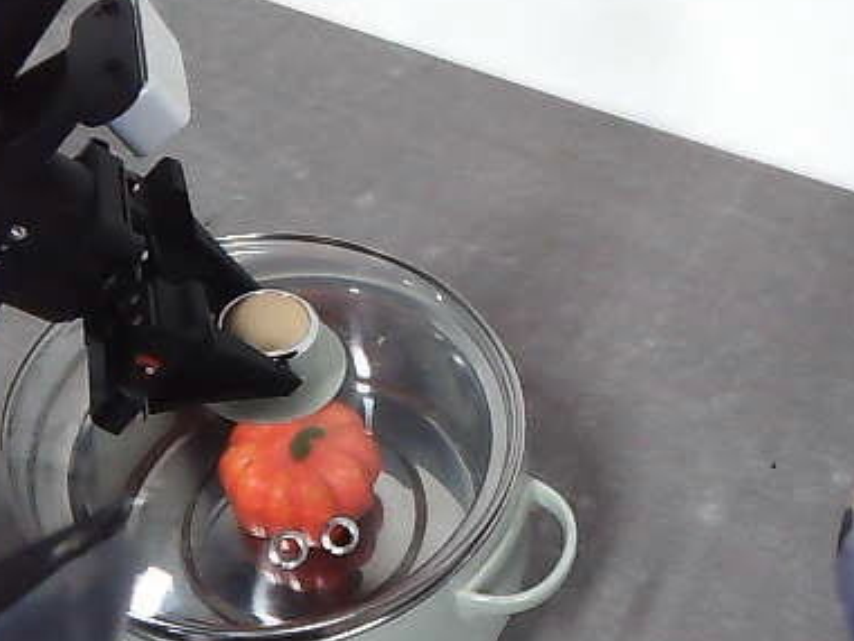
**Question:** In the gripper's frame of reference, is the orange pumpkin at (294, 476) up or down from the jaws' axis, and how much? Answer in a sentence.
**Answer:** It's 0.177 m down.

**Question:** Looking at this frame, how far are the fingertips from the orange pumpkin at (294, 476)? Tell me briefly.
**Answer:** approx 0.391 m

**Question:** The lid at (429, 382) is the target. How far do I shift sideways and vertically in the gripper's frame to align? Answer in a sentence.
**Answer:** Move the gripper 0.033 m left and 0.157 m down.

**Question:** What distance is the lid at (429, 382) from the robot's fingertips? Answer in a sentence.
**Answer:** That's about 0.439 m.

